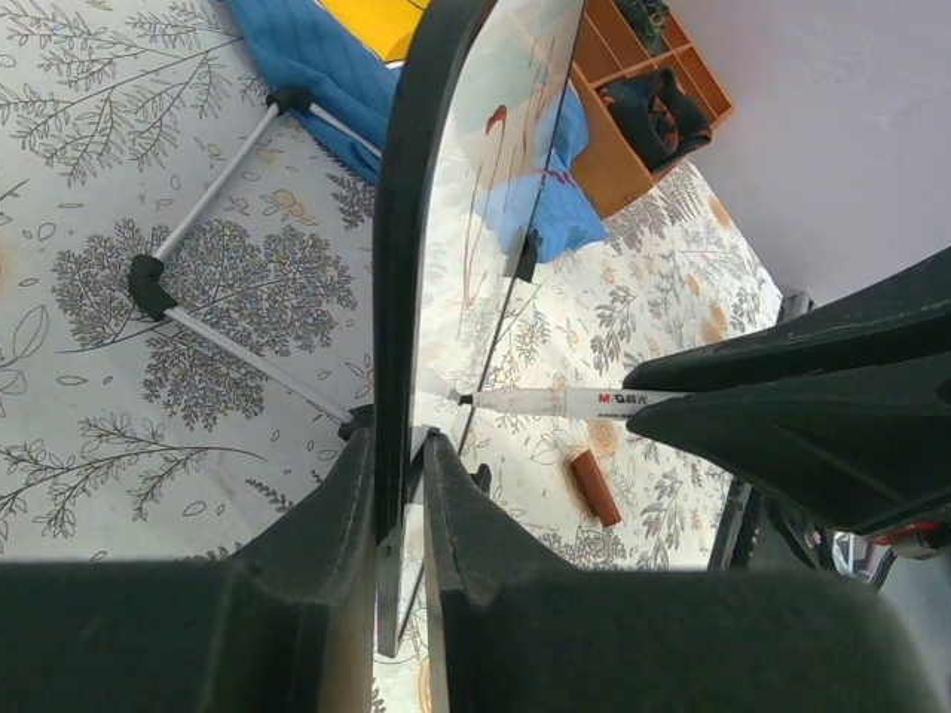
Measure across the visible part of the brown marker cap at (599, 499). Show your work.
True size ≈ 4.1 cm
Edges: (578, 457), (612, 524)
Apparent size = √((612 - 578)² + (524 - 457)²) = 75 px
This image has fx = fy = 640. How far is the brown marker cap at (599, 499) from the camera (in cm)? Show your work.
Distance from the camera = focal length × true size / apparent size = 640 × 4.1 / 75 = 35.0 cm
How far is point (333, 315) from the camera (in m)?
0.295
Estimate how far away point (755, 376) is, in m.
0.195
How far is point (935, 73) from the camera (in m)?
0.622
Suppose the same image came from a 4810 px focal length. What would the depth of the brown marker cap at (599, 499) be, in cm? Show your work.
Distance from the camera = focal length × true size / apparent size = 4810 × 4.1 / 75 = 262.9 cm
